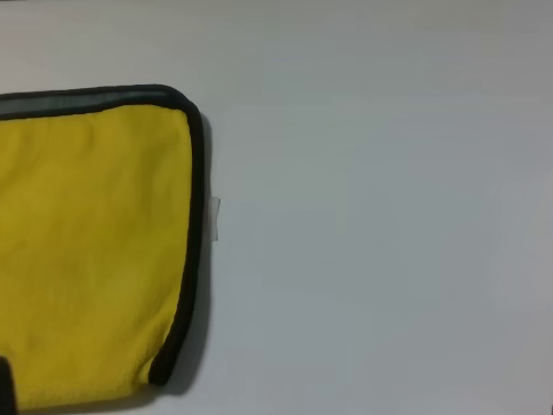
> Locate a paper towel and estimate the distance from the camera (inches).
I can't spot any paper towel.
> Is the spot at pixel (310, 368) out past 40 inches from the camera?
nope
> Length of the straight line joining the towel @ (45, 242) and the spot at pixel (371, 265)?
8.5 inches
